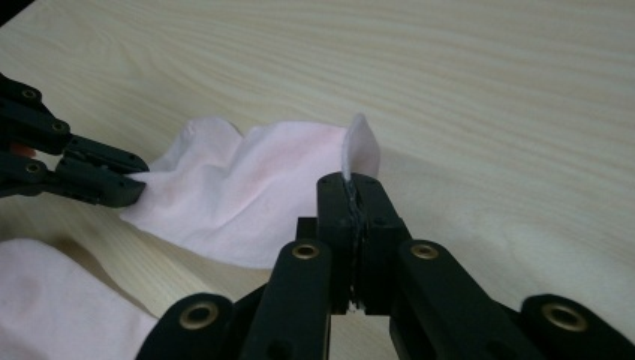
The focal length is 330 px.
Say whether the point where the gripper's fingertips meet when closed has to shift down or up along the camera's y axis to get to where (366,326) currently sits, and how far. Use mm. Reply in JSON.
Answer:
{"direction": "down", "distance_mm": 56}

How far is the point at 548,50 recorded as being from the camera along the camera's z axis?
7.41 inches

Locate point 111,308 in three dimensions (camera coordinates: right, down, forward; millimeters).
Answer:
(-113, 70, 178)

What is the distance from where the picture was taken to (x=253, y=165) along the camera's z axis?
0.611 ft

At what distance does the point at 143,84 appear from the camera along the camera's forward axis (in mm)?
272

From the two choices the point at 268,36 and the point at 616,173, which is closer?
the point at 616,173

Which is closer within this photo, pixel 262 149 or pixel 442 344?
pixel 442 344

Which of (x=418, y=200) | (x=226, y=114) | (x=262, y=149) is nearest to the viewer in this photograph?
(x=418, y=200)

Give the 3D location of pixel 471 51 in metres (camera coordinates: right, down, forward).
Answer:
(0.097, -0.081, 0.202)

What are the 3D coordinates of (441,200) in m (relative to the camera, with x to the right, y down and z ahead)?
(0.062, 0.010, 0.162)

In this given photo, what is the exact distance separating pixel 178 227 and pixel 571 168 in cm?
20.5

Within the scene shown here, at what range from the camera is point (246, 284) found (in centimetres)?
16.6

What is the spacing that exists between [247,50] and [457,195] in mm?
193

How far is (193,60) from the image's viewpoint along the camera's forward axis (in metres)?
0.27

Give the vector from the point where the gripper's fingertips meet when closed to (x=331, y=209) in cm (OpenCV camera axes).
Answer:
(-0.5, -0.1, -2.7)

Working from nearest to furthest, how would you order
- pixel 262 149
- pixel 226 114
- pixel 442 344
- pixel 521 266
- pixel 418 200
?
pixel 442 344
pixel 521 266
pixel 418 200
pixel 262 149
pixel 226 114

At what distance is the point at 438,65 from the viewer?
0.20 meters

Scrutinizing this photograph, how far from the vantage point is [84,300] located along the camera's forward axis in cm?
18.4

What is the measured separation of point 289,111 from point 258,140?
0.04 meters

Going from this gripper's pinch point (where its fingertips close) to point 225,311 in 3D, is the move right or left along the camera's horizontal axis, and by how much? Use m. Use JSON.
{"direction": "left", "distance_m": 0.025}

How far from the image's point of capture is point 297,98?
22.0cm

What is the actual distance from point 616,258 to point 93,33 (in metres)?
0.45

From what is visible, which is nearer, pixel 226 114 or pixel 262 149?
pixel 262 149

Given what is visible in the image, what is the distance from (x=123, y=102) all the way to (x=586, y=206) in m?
0.32

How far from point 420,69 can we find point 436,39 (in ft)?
0.09

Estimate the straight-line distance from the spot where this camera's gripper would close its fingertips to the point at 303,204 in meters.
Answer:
0.06

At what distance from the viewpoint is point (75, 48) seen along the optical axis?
33.5cm
